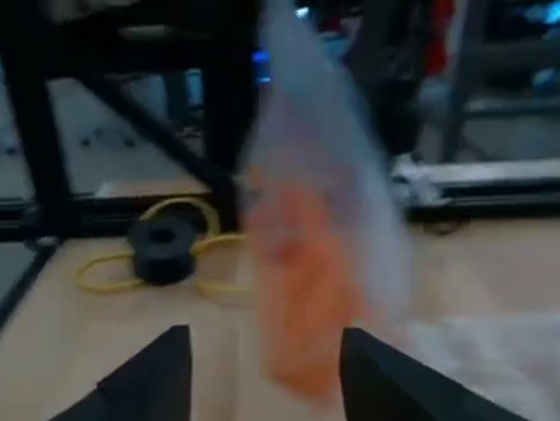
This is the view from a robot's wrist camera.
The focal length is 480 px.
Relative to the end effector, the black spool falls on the left.
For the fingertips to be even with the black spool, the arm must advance 35.7 centimetres.
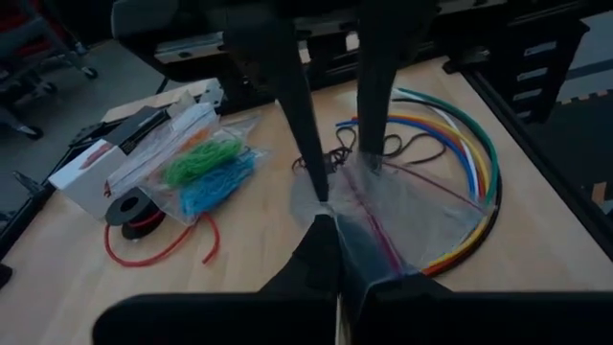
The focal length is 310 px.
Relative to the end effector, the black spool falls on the left.
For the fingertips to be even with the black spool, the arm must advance 25.3 centimetres.
